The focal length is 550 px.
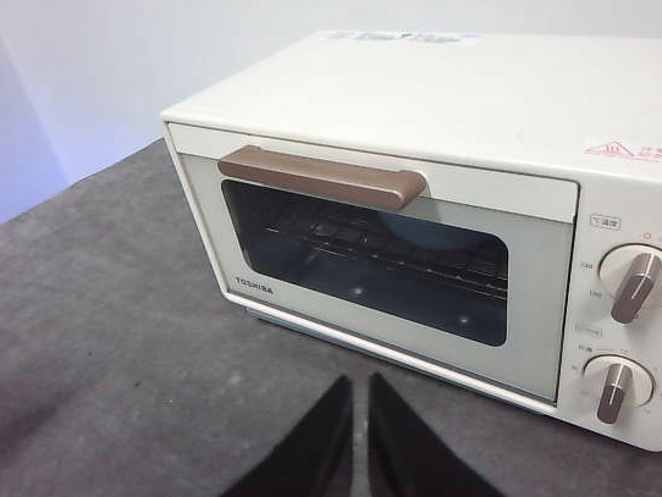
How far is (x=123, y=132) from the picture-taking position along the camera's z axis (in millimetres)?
1123

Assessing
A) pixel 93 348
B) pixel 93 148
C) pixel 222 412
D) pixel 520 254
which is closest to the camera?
pixel 520 254

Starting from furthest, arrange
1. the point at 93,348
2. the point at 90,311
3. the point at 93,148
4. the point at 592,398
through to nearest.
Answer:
the point at 93,148 → the point at 90,311 → the point at 93,348 → the point at 592,398

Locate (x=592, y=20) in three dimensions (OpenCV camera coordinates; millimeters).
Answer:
(278, -242, 579)

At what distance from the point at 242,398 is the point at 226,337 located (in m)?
0.079

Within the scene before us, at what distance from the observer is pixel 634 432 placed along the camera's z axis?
0.317 metres

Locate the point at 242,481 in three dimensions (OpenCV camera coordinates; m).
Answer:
(-0.013, 0.034, 0.079)

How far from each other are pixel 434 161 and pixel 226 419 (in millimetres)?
261

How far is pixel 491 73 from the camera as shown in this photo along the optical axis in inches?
14.86

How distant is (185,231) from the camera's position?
2.228ft

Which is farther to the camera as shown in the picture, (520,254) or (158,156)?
(158,156)

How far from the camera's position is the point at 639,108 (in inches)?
11.58

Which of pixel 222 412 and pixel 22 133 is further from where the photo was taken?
pixel 22 133

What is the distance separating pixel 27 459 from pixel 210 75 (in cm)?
65.8

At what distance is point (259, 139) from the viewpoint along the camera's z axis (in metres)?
0.365

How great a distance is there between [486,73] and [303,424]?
338 millimetres

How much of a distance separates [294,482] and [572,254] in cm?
24.0

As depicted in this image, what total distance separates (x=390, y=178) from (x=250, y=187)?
15.7cm

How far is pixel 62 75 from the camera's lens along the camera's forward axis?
1120mm

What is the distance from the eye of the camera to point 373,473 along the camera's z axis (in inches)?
4.45

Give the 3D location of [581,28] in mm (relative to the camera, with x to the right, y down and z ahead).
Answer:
(271, -237, 590)

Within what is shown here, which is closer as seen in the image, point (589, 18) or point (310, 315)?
point (310, 315)

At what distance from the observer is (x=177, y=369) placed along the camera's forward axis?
483 millimetres
